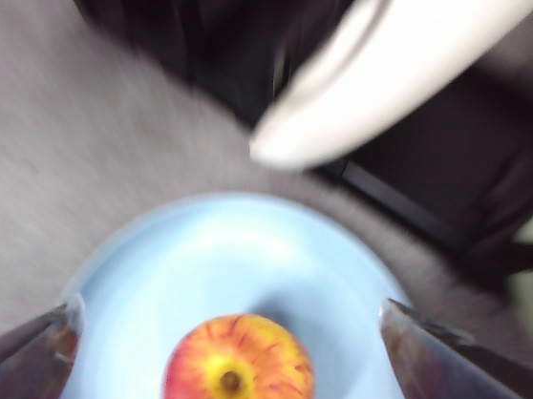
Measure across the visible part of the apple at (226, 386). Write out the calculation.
Real size ~ 6.1 cm
Endpoints: (164, 386), (313, 386)
Size in the image = 313 - 164 = 149 px
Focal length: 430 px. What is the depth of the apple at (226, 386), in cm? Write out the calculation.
Depth = focal length * real size / size in the image = 430 * 6.1 / 149 = 17.6 cm
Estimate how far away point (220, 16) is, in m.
0.28
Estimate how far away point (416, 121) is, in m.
0.26
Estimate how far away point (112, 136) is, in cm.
28.8
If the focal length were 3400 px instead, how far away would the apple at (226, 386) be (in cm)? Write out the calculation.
Depth = focal length * real size / size in the image = 3400 * 6.1 / 149 = 139.2 cm
